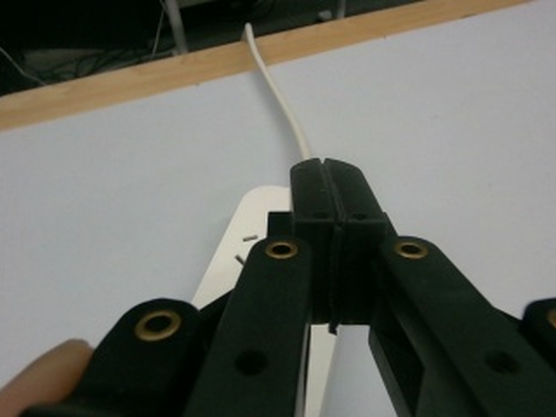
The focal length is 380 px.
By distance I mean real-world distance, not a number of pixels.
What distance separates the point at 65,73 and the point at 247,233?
1975 mm

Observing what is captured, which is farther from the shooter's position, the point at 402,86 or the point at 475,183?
the point at 402,86

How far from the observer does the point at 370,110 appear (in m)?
0.32

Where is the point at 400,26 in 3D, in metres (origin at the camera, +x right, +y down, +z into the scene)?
(0.149, -0.221, 0.449)

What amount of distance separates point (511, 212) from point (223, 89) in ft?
0.85

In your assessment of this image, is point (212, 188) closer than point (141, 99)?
Yes

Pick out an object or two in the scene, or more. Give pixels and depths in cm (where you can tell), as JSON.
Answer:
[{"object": "cable", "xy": [284, 106]}, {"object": "strip", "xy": [252, 223], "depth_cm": 20.7}]

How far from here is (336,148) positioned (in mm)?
290

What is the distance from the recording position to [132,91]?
1.300 feet

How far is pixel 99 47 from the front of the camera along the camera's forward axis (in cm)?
187.2

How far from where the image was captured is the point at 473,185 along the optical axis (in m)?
0.26

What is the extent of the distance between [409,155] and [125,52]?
6.499 ft

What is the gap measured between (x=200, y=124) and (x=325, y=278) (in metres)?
0.26

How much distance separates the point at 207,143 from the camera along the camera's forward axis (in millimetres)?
304

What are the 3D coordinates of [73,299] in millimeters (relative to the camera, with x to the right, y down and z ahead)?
(-115, 52, 217)

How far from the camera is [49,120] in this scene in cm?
37.3

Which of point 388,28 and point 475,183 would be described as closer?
point 475,183

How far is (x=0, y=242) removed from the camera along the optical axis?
0.820 feet
